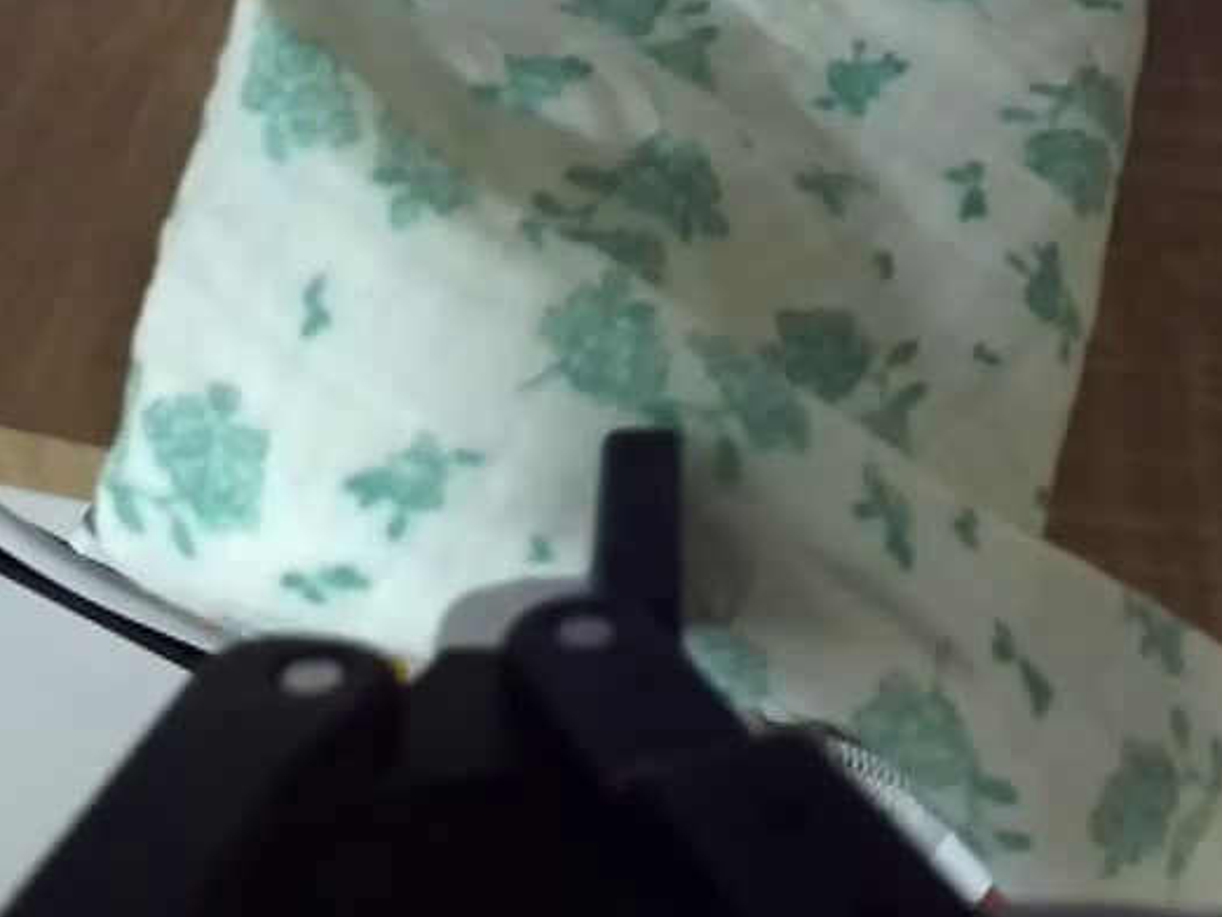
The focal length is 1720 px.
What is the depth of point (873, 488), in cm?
17.2
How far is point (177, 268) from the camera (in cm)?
17.2
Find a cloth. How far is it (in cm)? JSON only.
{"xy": [580, 289], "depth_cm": 16.5}
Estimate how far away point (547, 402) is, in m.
0.163
